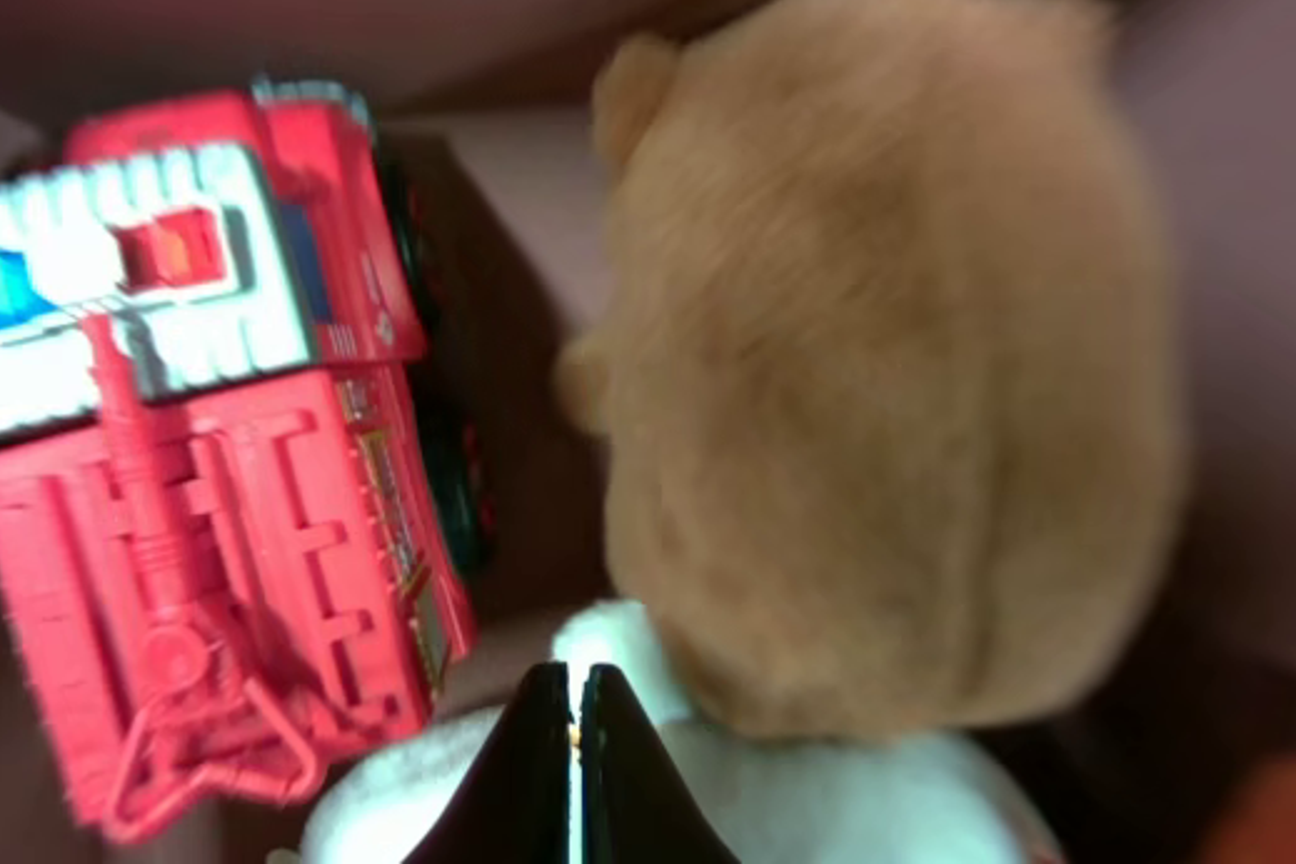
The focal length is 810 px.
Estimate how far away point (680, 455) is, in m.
0.101
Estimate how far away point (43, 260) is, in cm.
8.9
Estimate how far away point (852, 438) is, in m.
0.088
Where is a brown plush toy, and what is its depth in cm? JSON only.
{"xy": [867, 375], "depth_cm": 8.6}
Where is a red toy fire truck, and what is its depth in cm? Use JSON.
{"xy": [228, 505], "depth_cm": 9.5}
